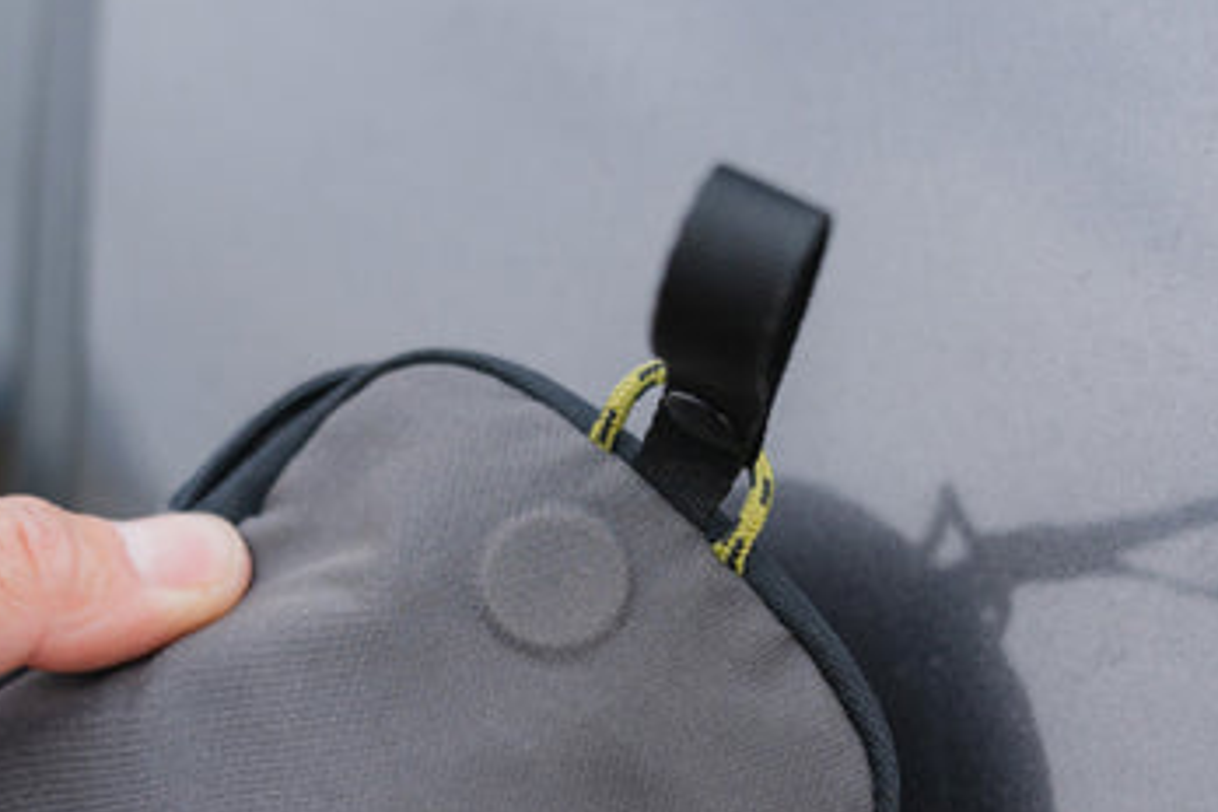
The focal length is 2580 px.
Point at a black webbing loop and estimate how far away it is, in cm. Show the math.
Location: (726, 330)
Endpoints: (684, 509), (764, 183)
Span in the image = sqrt((764 - 684)^2 + (509 - 183)^2) = 336 px
Actual span: about 4.5 cm
Distance from the camera = focal length * actual span / span in the image = 2580 * 4.5 / 336 = 34.6 cm
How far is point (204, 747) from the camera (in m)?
0.38
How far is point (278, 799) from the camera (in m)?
0.37
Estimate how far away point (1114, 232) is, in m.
0.36
